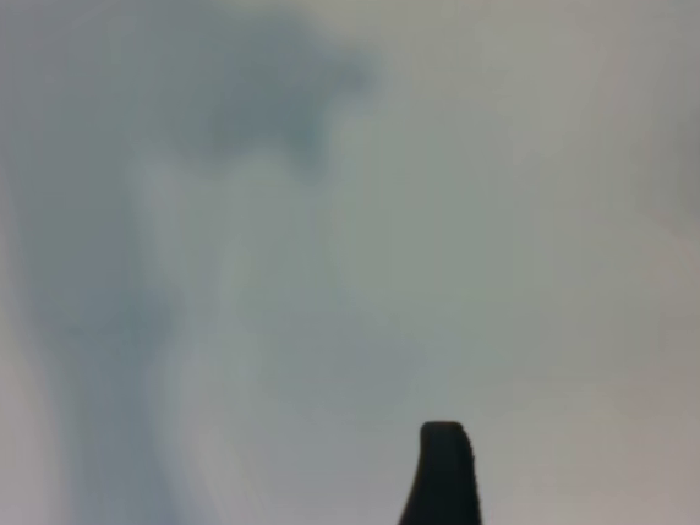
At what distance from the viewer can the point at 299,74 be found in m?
0.31

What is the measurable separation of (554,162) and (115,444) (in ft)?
0.87

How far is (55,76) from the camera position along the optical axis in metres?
0.31

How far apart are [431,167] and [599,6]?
0.400 feet

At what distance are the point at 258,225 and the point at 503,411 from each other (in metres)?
0.16

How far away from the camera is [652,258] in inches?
12.70

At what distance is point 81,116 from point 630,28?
0.28 metres

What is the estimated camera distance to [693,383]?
32.7 centimetres

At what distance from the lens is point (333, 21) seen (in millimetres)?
314

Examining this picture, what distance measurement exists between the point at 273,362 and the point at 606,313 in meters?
0.17

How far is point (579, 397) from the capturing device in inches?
12.81

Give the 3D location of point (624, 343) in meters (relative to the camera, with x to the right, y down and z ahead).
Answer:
(0.141, 0.041, 0.323)

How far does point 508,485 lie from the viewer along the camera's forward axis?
1.083ft

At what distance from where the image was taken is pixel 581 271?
1.047ft

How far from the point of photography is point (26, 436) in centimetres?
32.8

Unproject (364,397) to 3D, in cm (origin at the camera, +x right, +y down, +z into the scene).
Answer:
(0.7, 6.9, 32.7)

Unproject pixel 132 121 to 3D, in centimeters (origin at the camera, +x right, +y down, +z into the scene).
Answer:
(-10.6, -6.9, 31.3)

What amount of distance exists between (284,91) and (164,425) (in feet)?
0.59
